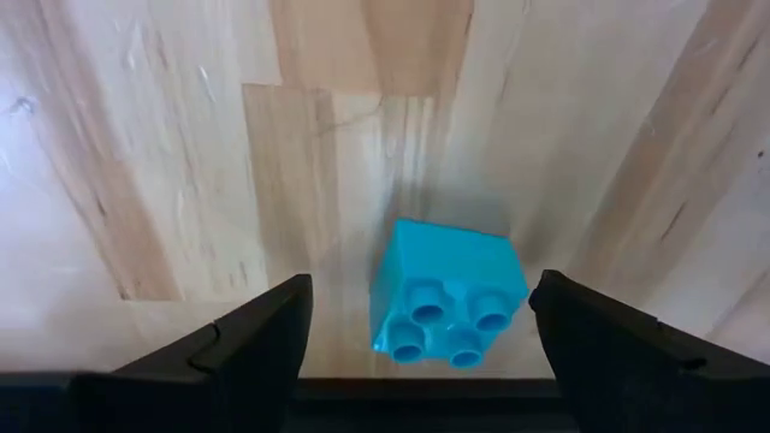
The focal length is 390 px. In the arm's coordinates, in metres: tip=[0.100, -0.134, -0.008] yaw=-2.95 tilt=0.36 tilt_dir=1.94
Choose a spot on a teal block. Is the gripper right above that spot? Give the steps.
Teal block: at (448, 295)
Spot straight below the gripper: (424, 288)
Offset right in the picture ≈ 0.002 m
Offset up in the picture ≈ 0.015 m
Picture right, in the arm's axes = (cos(yaw), sin(yaw)) = (cos(-2.95), sin(-2.95)) = (-0.982, -0.190)
Picture up, in the arm's axes = (-sin(yaw), cos(yaw)) = (0.190, -0.982)
Move = offset right × picture right + offset up × picture up = 0.002 × (-0.982, -0.190) + 0.015 × (0.190, -0.982) = (0.001, -0.015) m
New position = tip + move = (0.100, -0.134) + (0.001, -0.015) = (0.101, -0.149) m
Length of the move = √(0.001² + (-0.015)²) = 0.015 m
Lined up (within 0.02 m)? 0.015 < 0.02, so yes
